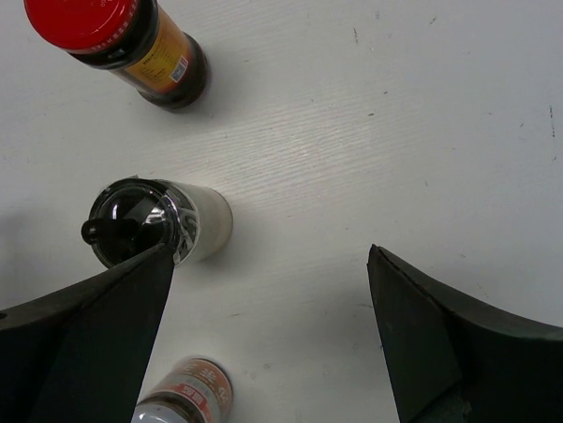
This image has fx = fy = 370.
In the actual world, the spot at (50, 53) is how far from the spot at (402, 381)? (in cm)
41.0
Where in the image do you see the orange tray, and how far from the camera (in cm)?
Not found
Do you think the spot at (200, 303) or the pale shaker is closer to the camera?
pale shaker
